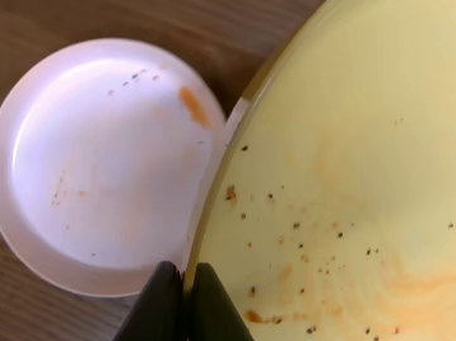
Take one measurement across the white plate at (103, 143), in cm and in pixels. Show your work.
True size ≈ 18.6 cm
Edges: (59, 285), (138, 42)
Size in the image = √((138 − 59)² + (285 − 42)²) = 256 px
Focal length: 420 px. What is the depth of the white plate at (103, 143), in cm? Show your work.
Distance from the camera = focal length × true size ÷ size in the image = 420 × 18.6 ÷ 256 = 30.5 cm
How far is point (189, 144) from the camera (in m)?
0.306
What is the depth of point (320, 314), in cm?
13.0
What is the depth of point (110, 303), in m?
0.318
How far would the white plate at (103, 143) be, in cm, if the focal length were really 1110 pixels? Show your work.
Distance from the camera = focal length × true size ÷ size in the image = 1110 × 18.6 ÷ 256 = 80.6 cm
